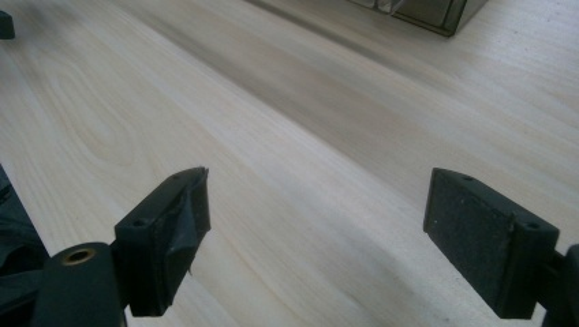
| depth reading for the surface at [417, 293] (inches) | 5.0 |
| camera range to the surface at [460, 33] (inches) | 7.6 |
| distant one of the surface at [313, 127], the surface at [23, 78] | surface at [23, 78] |
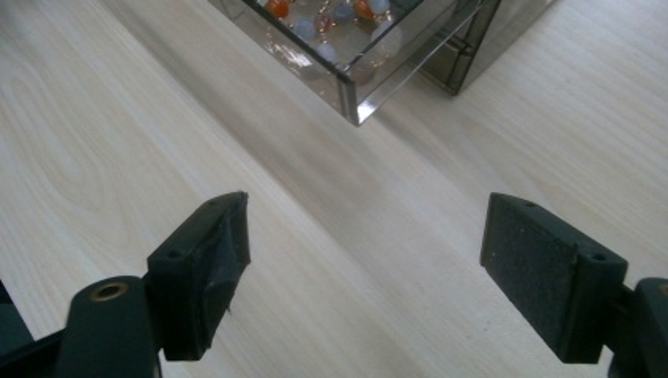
| depth reading for the surface at [591, 314] (inches) | 2.6 |
| camera range to the surface at [296, 44] (inches) | 4.4 |
| distant one of the surface at [38, 216], the surface at [528, 260] | surface at [38, 216] |
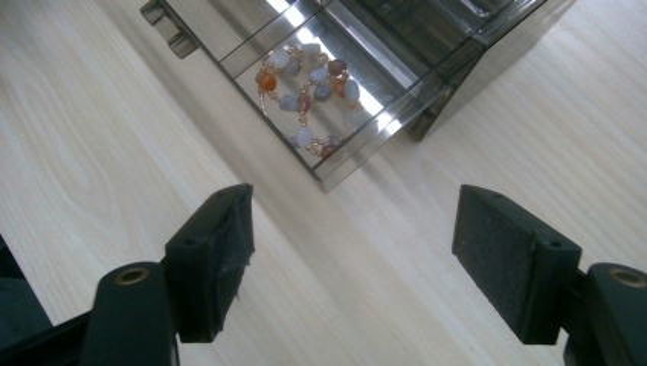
| depth reading for the surface at [373, 170] (inches) | 9.0 |
| camera range to the surface at [345, 168] (inches) | 5.8 |
| distant one of the surface at [484, 22], the surface at [232, 206] | surface at [484, 22] |
